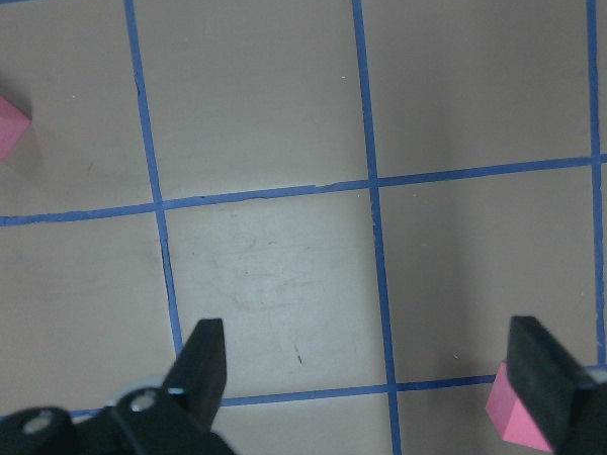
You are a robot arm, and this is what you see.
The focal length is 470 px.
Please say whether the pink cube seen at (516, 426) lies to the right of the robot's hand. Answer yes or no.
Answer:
Yes
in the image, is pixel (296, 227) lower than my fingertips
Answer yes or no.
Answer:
No
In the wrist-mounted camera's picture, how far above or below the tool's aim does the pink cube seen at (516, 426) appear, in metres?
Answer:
0.244 meters down
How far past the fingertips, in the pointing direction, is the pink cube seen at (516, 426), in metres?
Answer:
Approx. 0.284 meters
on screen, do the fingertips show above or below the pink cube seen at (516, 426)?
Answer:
Above
